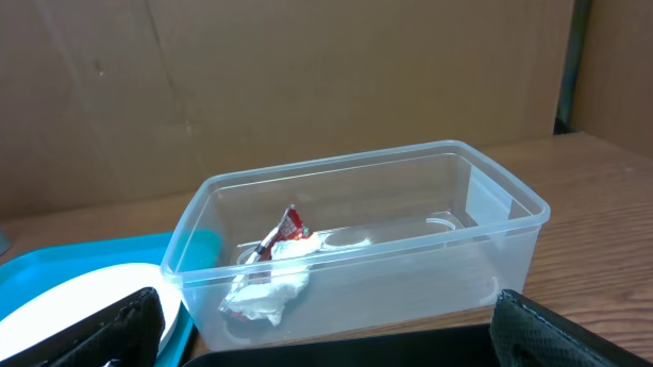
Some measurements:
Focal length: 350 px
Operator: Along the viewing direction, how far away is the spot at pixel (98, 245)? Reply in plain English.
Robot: The spot at pixel (98, 245) has a depth from the camera of 46.6 centimetres.
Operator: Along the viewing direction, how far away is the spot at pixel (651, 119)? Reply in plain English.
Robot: Seen from the camera, the spot at pixel (651, 119) lies at a depth of 51.3 centimetres.
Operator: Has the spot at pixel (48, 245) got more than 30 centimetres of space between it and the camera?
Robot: Yes.
